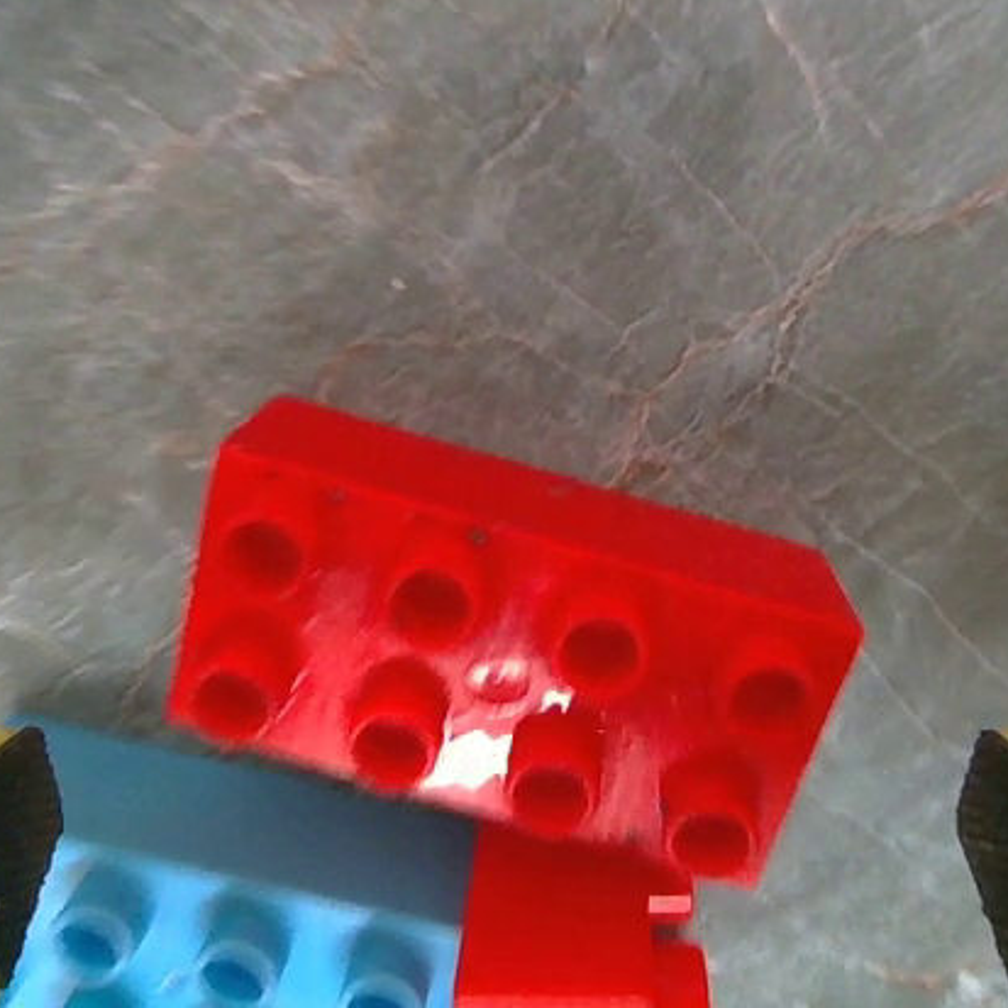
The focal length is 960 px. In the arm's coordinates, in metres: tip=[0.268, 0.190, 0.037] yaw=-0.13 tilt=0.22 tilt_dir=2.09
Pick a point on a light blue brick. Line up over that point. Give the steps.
Light blue brick: pixel (213, 884)
Going straight down, the gripper lands at: (506, 773)
Gap right in the picture ≈ -0.032 m
Gap up in the picture ≈ -0.018 m
Picture right, in the arm's axes = (cos(yaw), sin(yaw)) = (cos(-0.13), sin(-0.13)) = (0.992, -0.130)
Picture up, in the arm's axes = (-sin(yaw), cos(yaw)) = (0.130, 0.992)
Move = gap right * picture right + gap up * picture up = -0.032 * (0.992, -0.130) + (-0.018) * (0.130, 0.992) = (-0.034, -0.014) m
New position = tip + move = (0.268, 0.190) + (-0.034, -0.014) = (0.234, 0.176) m
Length of the move = sqrt((-0.034)^2 + (-0.014)^2) = 0.037 m
Lined up before moving (within 0.02 m)? 0.037 >= 0.02, so no
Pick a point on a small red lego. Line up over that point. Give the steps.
Small red lego: pixel (545, 652)
Going straight down, the gripper lands at: (506, 773)
Gap right in the picture ≈ 0.003 m
Gap up in the picture ≈ 0.013 m
Picture right, in the arm's axes = (cos(yaw), sin(yaw)) = (cos(-0.13), sin(-0.13)) = (0.992, -0.130)
Picture up, in the arm's axes = (-sin(yaw), cos(yaw)) = (0.130, 0.992)
Move = gap right * picture right + gap up * picture up = 0.003 * (0.992, -0.130) + 0.013 * (0.130, 0.992) = (0.005, 0.013) m
New position = tip + move = (0.268, 0.190) + (0.005, 0.013) = (0.273, 0.203) m
Length of the move = sqrt(0.005^2 + 0.013^2) = 0.014 m
Lined up before moving (within 0.02 m)? 0.014 < 0.02, so yes
